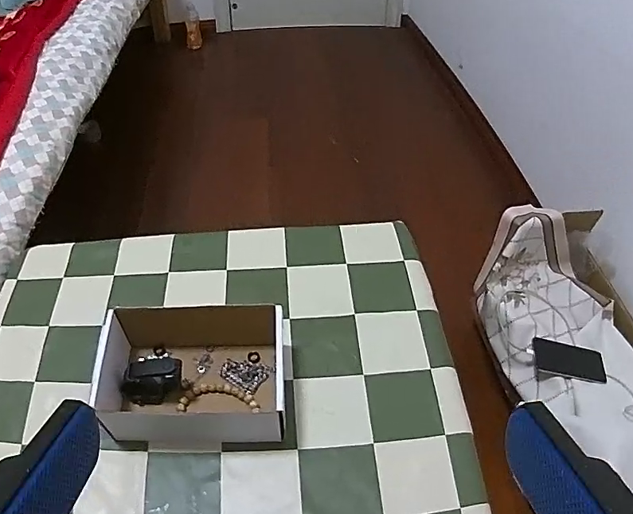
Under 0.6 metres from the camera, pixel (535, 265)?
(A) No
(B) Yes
A

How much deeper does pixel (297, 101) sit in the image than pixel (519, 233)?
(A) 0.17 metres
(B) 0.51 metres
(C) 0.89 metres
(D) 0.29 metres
C

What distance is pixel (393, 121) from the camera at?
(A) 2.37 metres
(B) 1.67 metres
B

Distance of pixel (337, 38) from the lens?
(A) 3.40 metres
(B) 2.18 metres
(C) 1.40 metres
B

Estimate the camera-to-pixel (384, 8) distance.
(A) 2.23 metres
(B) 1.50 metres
A

